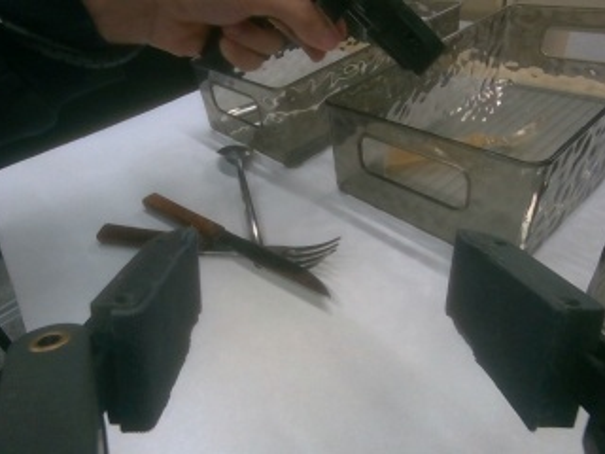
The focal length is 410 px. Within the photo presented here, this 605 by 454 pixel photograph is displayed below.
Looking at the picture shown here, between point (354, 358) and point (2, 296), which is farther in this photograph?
point (2, 296)

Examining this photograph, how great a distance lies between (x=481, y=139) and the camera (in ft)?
1.199

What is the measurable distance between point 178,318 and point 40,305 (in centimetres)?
25.9

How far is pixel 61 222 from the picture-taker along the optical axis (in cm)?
36.3

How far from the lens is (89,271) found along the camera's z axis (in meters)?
0.305

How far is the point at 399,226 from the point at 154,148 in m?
0.292

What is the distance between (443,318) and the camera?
0.232m

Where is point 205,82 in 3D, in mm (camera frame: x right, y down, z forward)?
(-100, -148, 415)

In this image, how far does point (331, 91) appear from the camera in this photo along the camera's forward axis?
36.5 centimetres

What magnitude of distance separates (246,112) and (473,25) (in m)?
0.222

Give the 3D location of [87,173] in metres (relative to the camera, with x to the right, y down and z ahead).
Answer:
(-0.228, -0.057, 0.426)

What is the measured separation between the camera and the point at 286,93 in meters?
0.333

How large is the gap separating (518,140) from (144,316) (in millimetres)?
367

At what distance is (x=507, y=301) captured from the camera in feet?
0.261

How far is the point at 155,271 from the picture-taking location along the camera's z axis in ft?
0.259

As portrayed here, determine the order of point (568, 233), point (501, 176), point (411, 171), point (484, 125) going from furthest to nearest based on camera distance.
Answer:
1. point (484, 125)
2. point (411, 171)
3. point (568, 233)
4. point (501, 176)

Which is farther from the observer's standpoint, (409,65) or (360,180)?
(360,180)

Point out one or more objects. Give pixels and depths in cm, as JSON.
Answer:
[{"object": "fork", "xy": [303, 254], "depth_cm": 28.5}, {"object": "metal spoon", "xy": [241, 178], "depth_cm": 36.3}]
